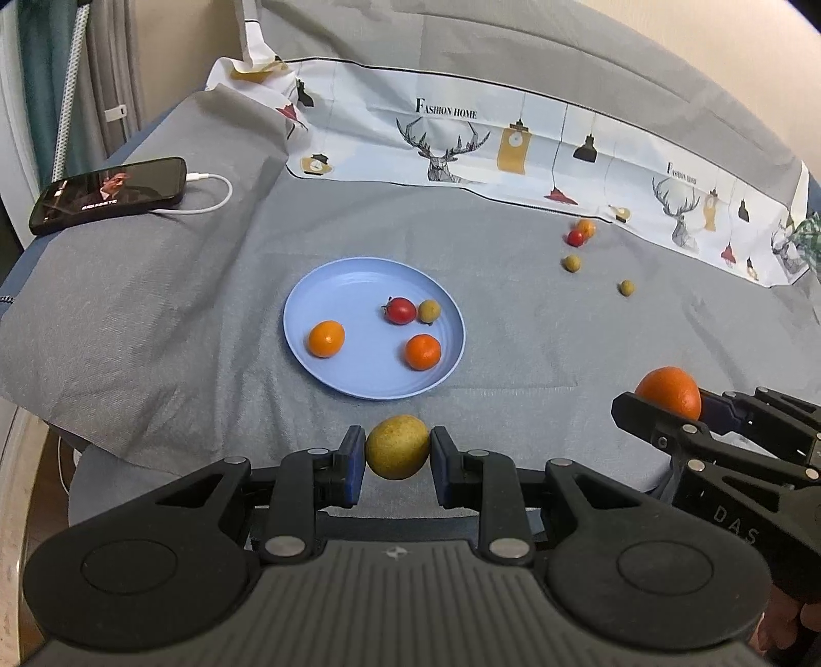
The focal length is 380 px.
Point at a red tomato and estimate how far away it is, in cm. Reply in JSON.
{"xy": [399, 311], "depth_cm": 41.0}
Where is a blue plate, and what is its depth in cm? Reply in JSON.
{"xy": [359, 383], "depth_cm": 36.8}
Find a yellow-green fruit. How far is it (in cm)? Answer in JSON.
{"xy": [398, 448], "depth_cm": 12.8}
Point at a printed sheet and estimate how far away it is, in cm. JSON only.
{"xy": [513, 149], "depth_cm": 67.1}
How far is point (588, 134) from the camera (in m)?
0.633
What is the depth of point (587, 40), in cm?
50.3
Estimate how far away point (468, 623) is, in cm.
4.2
